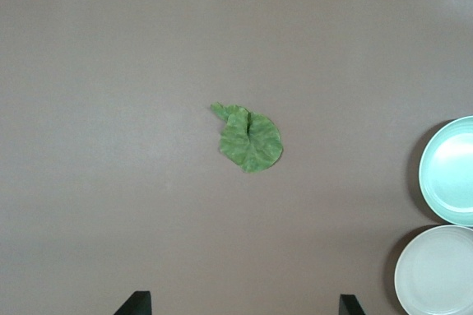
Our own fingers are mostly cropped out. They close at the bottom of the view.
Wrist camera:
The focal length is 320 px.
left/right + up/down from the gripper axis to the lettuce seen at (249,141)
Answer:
left 2.0 centimetres, up 11.3 centimetres
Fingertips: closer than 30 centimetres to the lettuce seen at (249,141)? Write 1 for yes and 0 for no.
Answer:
0
